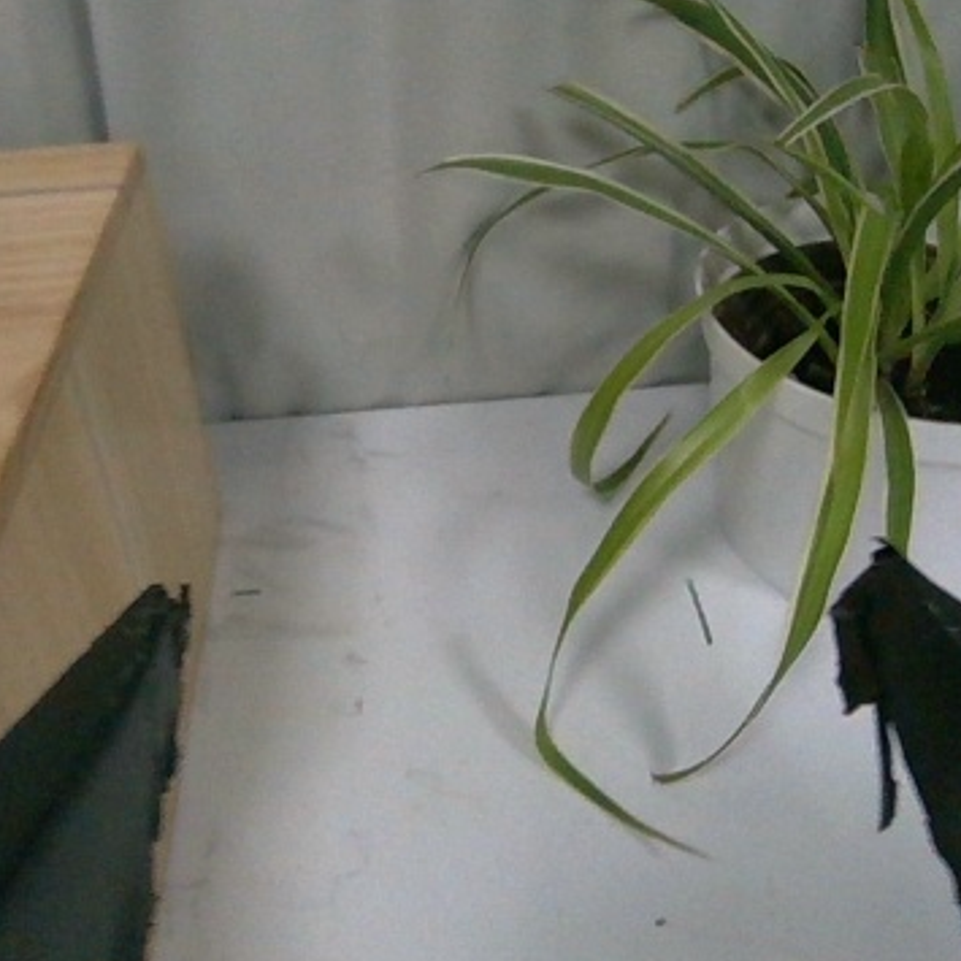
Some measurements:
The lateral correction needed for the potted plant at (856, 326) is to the right.
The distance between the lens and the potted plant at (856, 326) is 37.3 centimeters.
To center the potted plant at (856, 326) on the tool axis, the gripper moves 15.5 centimeters to the right and 10.9 centimeters down.
